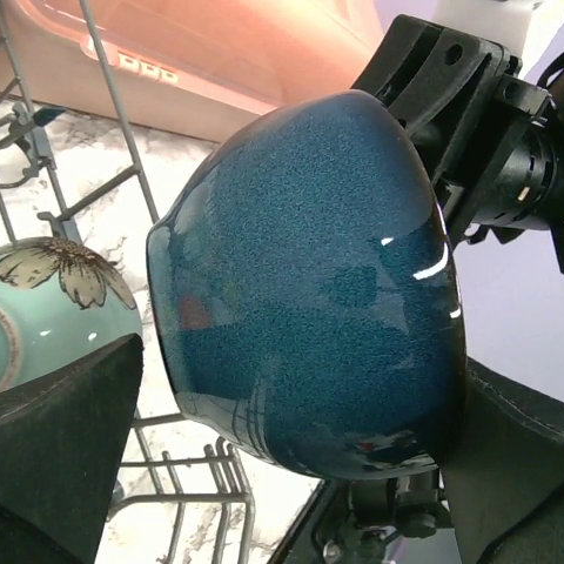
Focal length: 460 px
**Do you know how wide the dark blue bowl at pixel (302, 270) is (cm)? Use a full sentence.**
The real width of the dark blue bowl at pixel (302, 270) is roughly 7.6cm.

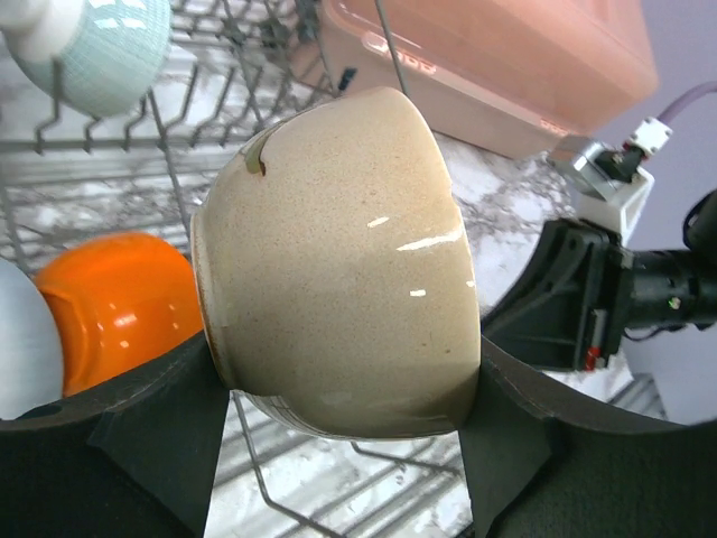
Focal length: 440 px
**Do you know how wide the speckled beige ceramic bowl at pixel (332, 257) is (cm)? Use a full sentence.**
The real width of the speckled beige ceramic bowl at pixel (332, 257) is roughly 6.6cm.

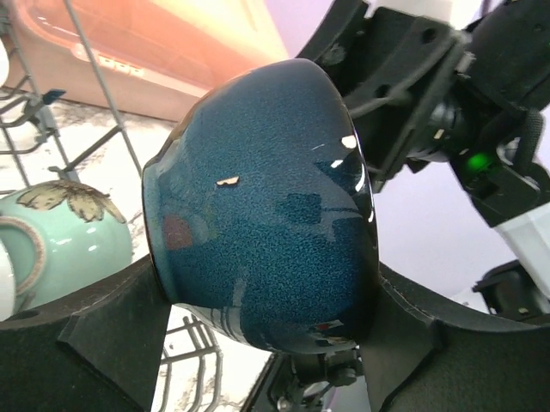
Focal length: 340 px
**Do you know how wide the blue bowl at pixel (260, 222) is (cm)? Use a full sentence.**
The real width of the blue bowl at pixel (260, 222) is roughly 6.8cm.

